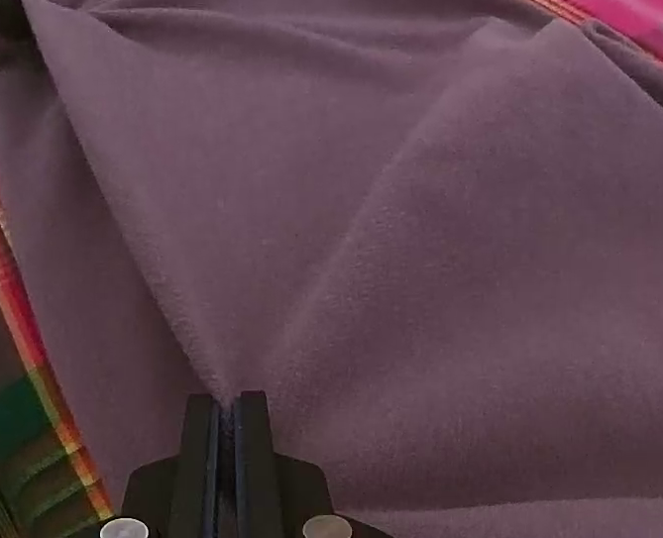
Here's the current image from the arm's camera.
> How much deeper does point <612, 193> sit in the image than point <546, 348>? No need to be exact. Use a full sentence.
The depth gap between point <546, 348> and the farther point <612, 193> is 33mm.
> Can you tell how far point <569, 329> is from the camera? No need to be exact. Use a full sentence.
The z-distance from the camera to point <569, 329> is 154mm.
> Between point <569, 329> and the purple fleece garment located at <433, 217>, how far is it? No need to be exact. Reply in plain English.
Straight-line distance, the purple fleece garment located at <433, 217> to point <569, 329>: 47mm.
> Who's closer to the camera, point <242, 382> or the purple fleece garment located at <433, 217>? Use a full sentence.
In the comparison between point <242, 382> and the purple fleece garment located at <433, 217>, the closer to the camera is point <242, 382>.
